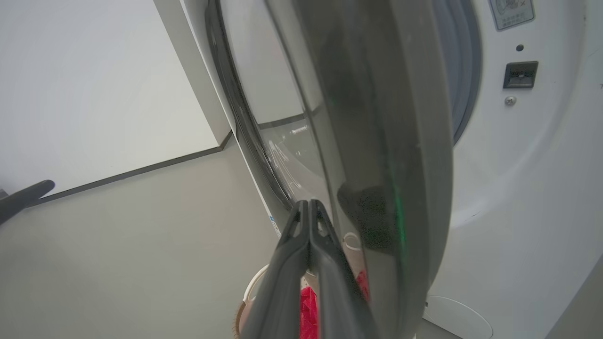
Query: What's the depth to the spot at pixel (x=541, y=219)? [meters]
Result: 0.205
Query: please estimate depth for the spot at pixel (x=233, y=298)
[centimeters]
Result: 56.8
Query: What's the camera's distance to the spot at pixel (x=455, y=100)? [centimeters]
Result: 21.7
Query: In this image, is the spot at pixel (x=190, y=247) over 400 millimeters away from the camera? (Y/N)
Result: Y
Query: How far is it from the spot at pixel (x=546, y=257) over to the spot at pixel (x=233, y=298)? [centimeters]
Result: 59.2
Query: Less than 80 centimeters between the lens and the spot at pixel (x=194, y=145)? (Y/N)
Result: N
